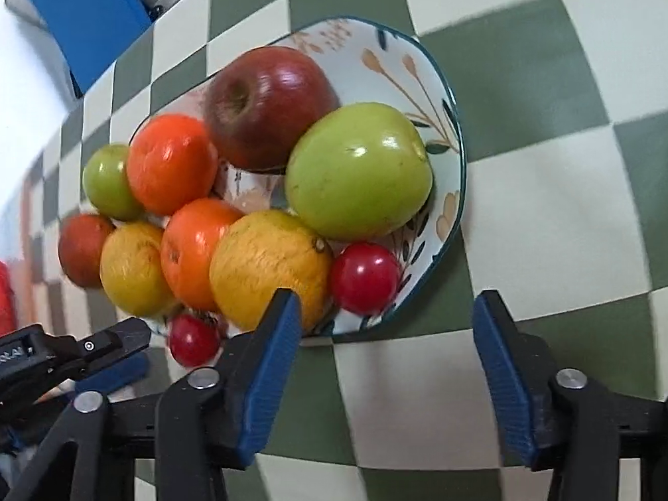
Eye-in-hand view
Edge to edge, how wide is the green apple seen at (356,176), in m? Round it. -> 0.06 meters
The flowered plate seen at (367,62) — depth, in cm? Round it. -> 20 centimeters
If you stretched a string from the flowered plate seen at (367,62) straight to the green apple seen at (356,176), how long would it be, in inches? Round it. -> 3 inches
